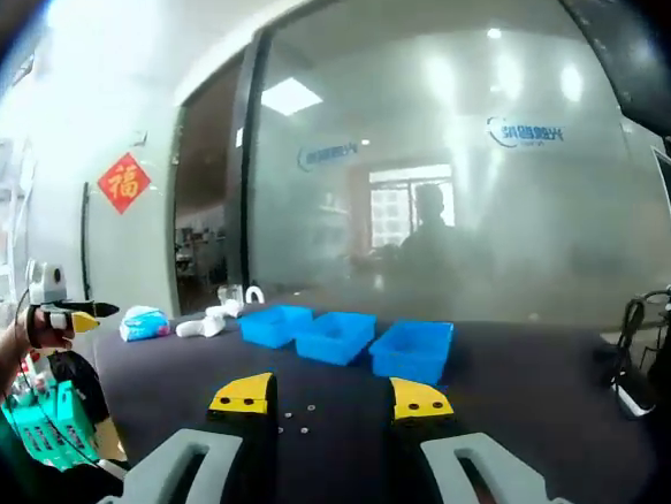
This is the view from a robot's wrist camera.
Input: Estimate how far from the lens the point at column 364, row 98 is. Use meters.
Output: 0.713 meters.
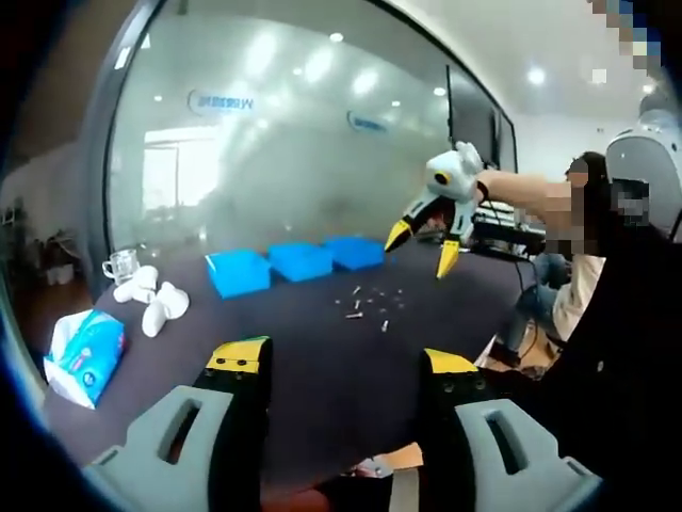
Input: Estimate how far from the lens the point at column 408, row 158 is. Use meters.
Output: 1.145 meters.
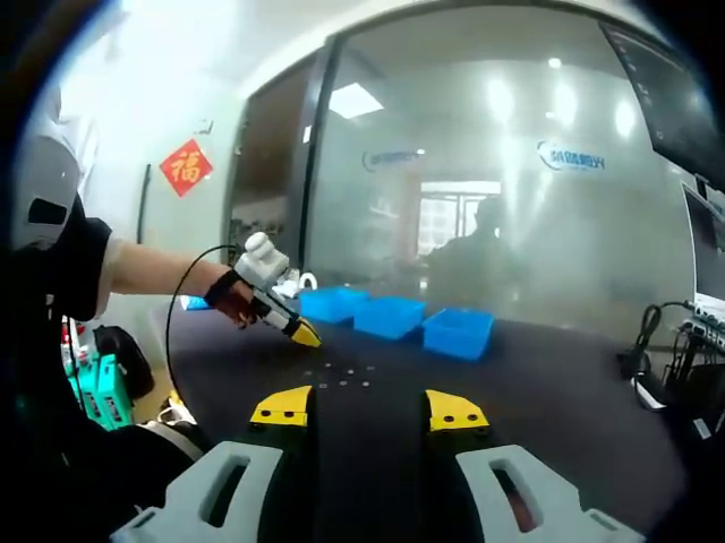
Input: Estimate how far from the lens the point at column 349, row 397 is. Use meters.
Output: 0.260 meters.
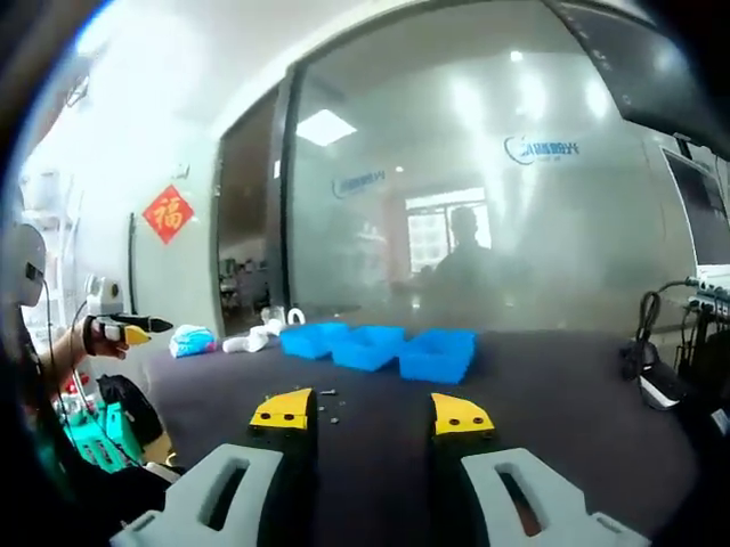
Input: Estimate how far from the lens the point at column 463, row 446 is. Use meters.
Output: 0.062 meters.
